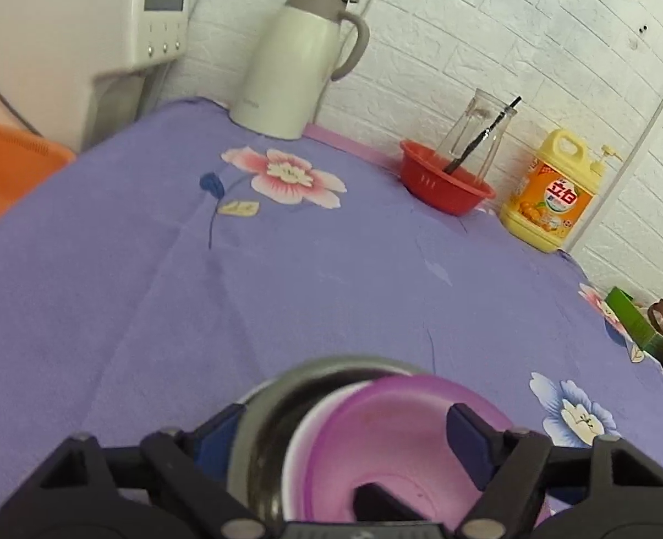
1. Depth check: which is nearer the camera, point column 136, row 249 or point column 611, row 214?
point column 136, row 249
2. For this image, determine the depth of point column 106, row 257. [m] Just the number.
0.254
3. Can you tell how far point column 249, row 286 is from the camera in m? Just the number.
0.293
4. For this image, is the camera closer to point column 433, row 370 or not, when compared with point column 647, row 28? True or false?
True.
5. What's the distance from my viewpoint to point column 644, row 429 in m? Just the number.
0.351
